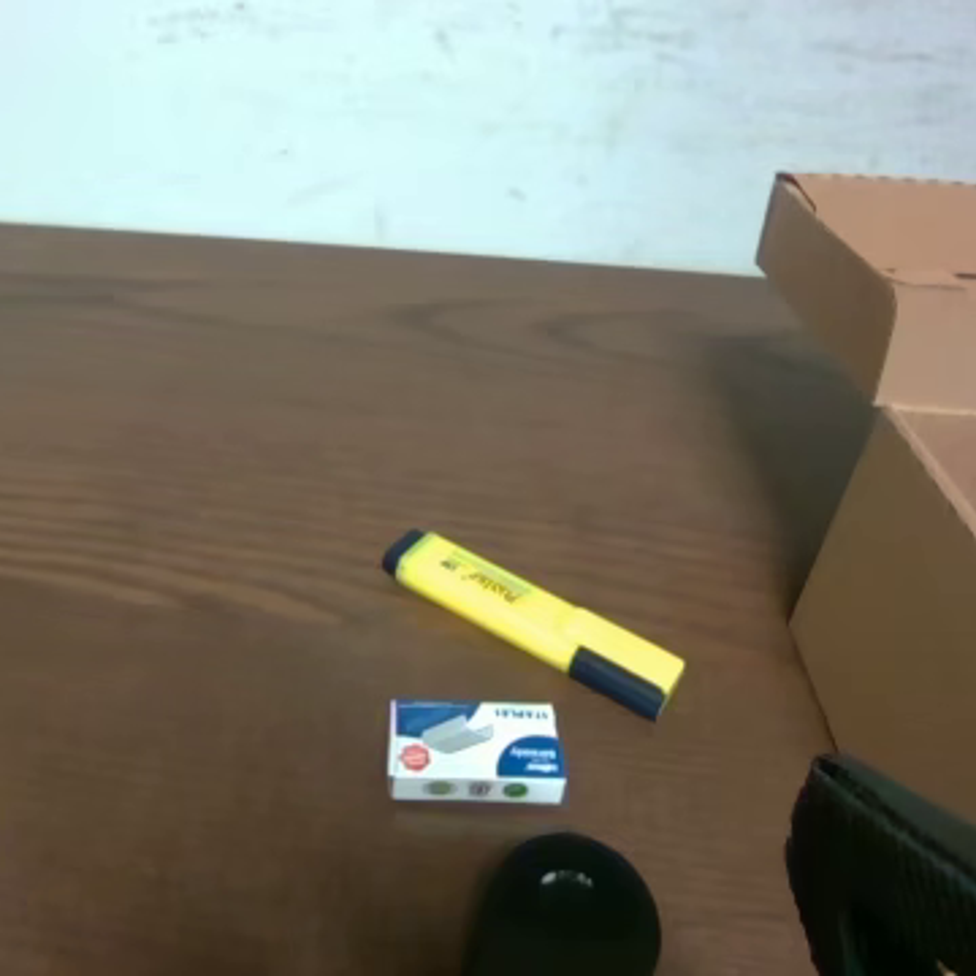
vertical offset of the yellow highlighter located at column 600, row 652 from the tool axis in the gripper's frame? Shift 11.1 cm down.
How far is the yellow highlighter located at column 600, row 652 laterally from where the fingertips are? 7.6 cm right, more or less.
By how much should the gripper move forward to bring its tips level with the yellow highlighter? Approx. 17.7 cm.
